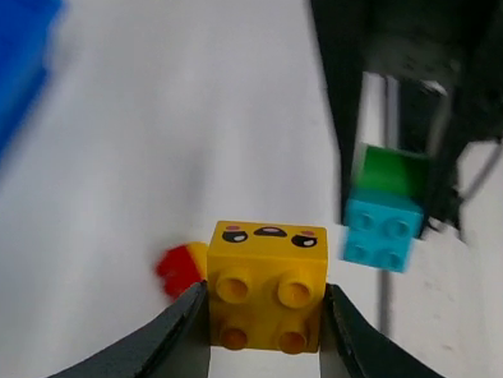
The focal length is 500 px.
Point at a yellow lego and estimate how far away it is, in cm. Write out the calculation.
Location: (266, 268)
Edges: (261, 348), (269, 223)
Size in the image = √((269 − 261)² + (348 − 223)²) = 125 px
Physical size ≈ 3.5 cm
Depth = focal length × physical size / size in the image = 500 × 3.5 / 125 = 14.0 cm
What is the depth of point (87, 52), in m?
0.45
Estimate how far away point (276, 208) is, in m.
0.48
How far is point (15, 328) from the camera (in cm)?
33.9
